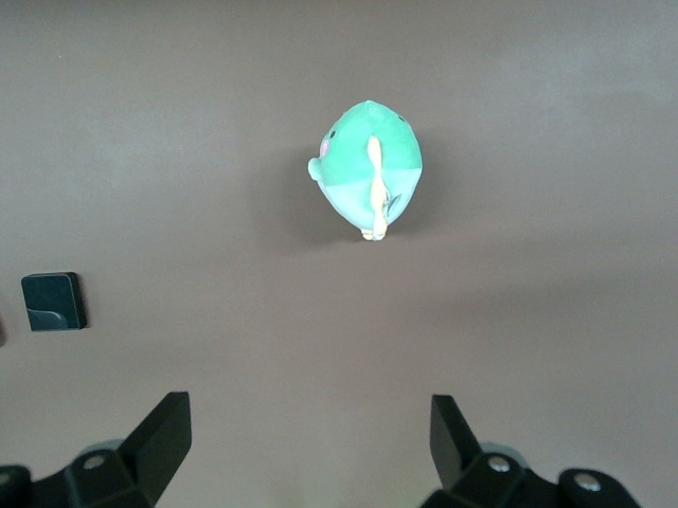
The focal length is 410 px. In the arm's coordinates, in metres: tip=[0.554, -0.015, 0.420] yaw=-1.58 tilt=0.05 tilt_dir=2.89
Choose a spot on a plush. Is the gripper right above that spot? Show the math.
Plush: pixel (366, 171)
Going straight down, the gripper lands at: (334, 249)
Error right in the image ≈ 0.034 m
Error up in the image ≈ 0.100 m
Image right, in the arm's axes = (cos(yaw), sin(yaw)) = (cos(-1.58), sin(-1.58)) = (-0.009, -1.000)
Image up, in the arm's axes = (-sin(yaw), cos(yaw)) = (1.000, -0.009)
Move = error right * image right + error up * image up = 0.034 * (-0.009, -1.000) + 0.100 * (1.000, -0.009) = (0.100, -0.035) m
Goal = tip + move = (0.554, -0.015) + (0.100, -0.035) = (0.654, -0.050) m
Distance to move = sqrt(0.100^2 + (-0.035)^2) = 0.106 m
Lined up (within 0.02 m)? 0.106 >= 0.02, so no
